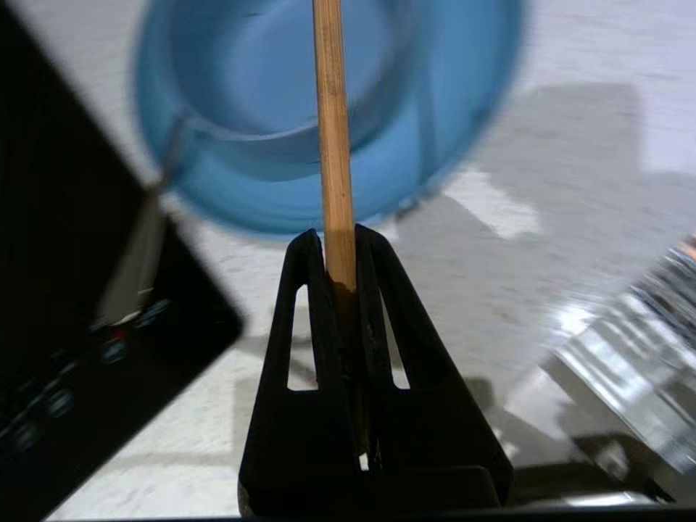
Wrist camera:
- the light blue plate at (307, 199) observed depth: 0.240 meters
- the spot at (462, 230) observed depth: 0.225 meters
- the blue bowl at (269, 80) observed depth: 0.259 meters
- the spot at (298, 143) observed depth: 0.221 meters
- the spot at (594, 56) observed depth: 0.225 meters
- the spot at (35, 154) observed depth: 0.305 meters
